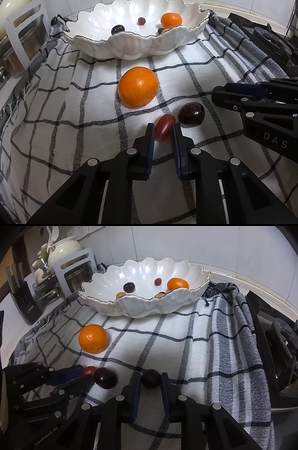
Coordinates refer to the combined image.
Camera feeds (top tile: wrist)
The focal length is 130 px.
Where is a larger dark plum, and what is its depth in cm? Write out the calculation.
Position in the image: (191, 115)
Edge pixels: (177, 119), (205, 111)
Size in pixels = √((205 − 177)² + (119 − 111)²) = 29 px
Actual size ≈ 2.9 cm
Distance = focal length × actual size ÷ size in pixels = 130 × 2.9 ÷ 29 = 13.0 cm
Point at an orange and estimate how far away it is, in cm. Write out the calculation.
Position in the image: (138, 89)
Edge pixels: (135, 66), (141, 107)
Size in pixels = √((141 − 135)² + (107 − 66)²) = 41 px
Actual size ≈ 4.3 cm
Distance = focal length × actual size ÷ size in pixels = 130 × 4.3 ÷ 41 = 13.6 cm
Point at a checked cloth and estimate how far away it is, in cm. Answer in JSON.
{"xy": [90, 119], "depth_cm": 13.4}
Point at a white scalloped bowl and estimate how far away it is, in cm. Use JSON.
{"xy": [131, 49], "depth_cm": 14.5}
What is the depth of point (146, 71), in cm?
13.5
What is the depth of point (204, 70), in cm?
19.2
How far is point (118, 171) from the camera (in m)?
0.057
